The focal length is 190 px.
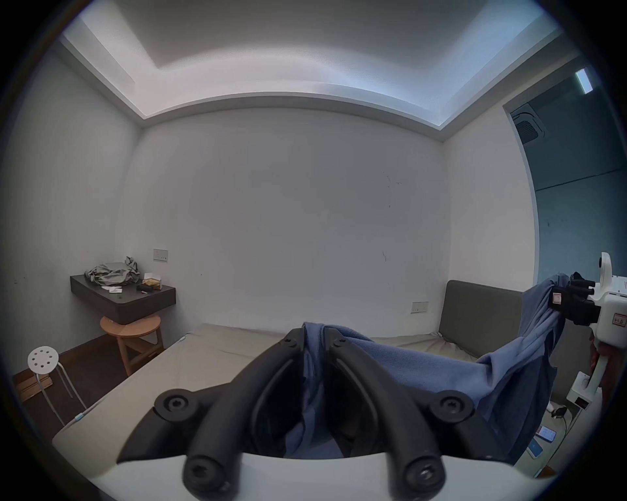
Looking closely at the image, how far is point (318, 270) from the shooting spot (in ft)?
4.234

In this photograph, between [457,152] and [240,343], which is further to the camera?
[457,152]

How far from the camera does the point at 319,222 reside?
1.293 metres

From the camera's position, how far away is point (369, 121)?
52.20 inches

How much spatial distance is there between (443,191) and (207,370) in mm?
2147

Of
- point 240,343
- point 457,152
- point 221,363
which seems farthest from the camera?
point 457,152

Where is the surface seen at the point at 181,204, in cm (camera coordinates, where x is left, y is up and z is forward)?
(106.6, 37.8, 122.2)

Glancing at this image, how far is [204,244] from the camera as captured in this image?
1.237 meters

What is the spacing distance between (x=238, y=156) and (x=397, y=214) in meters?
1.327

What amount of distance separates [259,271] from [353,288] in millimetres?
682

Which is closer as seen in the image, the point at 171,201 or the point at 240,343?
the point at 240,343

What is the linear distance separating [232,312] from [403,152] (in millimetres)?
1913

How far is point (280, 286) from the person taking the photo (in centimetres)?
127.3

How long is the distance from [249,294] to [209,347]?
0.471 m

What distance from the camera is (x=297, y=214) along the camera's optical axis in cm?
128.2

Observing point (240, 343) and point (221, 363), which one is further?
point (240, 343)

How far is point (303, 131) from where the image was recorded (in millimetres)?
1287

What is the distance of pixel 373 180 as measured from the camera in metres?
1.321

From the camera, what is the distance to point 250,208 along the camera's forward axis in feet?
4.135

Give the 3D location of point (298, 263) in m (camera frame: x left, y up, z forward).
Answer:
(0.107, -0.086, 1.282)

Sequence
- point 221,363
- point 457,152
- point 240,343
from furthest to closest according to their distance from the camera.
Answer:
point 457,152, point 240,343, point 221,363

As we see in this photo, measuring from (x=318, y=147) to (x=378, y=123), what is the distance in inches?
24.95

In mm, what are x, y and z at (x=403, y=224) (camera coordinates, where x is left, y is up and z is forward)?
(-696, 212, 1335)
